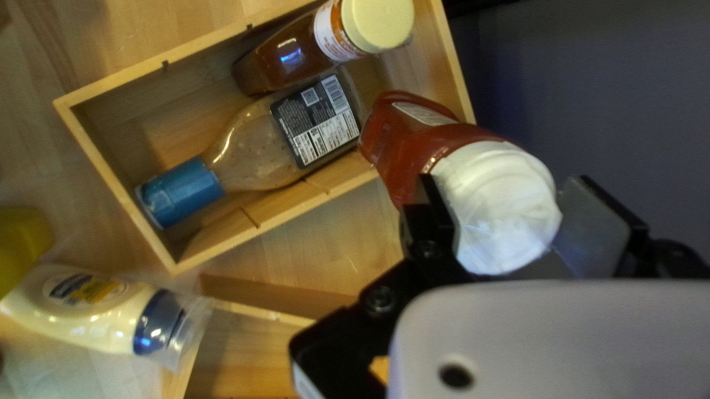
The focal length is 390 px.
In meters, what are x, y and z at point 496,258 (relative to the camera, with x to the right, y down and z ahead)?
(0.058, 0.025, 0.152)

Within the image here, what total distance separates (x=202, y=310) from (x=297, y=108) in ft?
0.599

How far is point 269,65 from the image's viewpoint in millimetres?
248

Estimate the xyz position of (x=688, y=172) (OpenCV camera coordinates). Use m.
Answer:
(0.358, -0.022, 0.410)

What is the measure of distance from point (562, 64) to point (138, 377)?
596mm

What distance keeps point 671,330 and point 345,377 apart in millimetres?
63

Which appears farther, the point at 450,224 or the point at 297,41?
the point at 297,41

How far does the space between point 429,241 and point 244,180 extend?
9.64 inches

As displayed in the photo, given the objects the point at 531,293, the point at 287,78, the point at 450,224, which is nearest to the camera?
the point at 531,293

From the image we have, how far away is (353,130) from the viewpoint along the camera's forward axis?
369 mm

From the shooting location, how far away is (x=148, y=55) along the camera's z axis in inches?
12.83

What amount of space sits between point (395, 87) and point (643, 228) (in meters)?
0.302

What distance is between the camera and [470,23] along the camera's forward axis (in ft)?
1.969

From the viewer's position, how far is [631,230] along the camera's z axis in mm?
117

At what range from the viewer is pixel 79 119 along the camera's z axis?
0.267 metres

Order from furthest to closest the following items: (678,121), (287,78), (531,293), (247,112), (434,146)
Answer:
(678,121)
(247,112)
(287,78)
(434,146)
(531,293)

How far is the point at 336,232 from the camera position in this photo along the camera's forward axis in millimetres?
435

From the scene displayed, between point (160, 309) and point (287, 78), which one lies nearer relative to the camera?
point (287, 78)

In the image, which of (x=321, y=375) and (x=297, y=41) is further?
(x=297, y=41)

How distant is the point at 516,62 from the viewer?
1.813 feet

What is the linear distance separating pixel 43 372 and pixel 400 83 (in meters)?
0.408

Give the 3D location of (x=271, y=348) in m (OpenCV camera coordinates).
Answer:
(-0.082, 0.165, 0.413)

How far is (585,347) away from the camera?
67 mm
